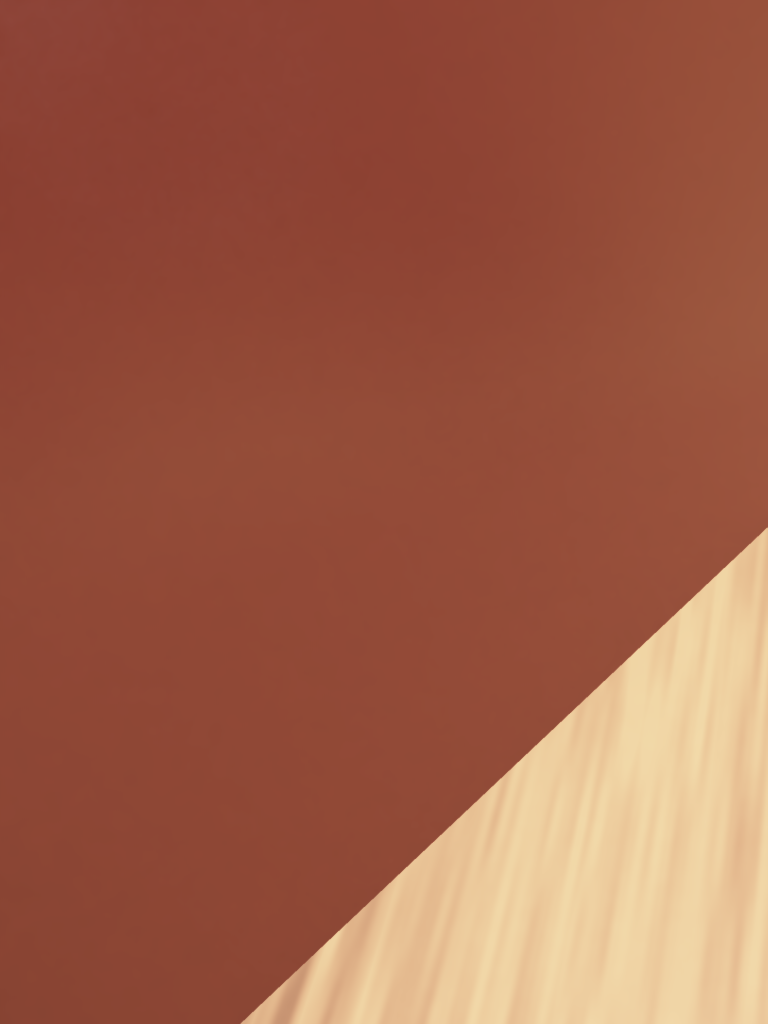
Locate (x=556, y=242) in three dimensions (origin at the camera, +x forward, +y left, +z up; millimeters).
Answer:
(280, -30, 47)

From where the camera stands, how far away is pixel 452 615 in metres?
0.300

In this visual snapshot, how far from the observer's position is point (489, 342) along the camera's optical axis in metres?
0.276

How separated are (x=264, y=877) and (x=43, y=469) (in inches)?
4.22

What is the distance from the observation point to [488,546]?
0.988 feet

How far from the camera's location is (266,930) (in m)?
0.291

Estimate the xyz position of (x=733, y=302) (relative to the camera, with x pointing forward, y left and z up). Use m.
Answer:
(0.342, -0.075, 0.045)

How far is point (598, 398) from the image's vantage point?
312 mm

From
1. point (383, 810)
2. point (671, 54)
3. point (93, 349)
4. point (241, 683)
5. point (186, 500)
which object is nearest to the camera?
point (93, 349)

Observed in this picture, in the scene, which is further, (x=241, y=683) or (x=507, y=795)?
(x=507, y=795)

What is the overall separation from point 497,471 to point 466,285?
43 mm

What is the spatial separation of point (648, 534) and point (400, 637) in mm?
86

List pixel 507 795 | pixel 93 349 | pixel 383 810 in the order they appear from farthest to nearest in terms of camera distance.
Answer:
pixel 507 795 → pixel 383 810 → pixel 93 349

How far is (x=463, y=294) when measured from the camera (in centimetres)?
26.4

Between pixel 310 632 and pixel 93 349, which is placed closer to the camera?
pixel 93 349

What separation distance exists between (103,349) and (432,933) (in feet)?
0.501

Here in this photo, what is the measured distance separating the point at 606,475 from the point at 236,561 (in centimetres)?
10.8

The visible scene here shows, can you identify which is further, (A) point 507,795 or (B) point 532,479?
(A) point 507,795

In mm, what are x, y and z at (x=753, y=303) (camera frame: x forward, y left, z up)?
(350, -81, 46)

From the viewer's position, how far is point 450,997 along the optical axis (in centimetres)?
29.8

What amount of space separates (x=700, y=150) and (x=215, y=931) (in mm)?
171

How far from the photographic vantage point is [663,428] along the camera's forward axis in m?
0.339

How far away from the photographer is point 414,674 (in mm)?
298
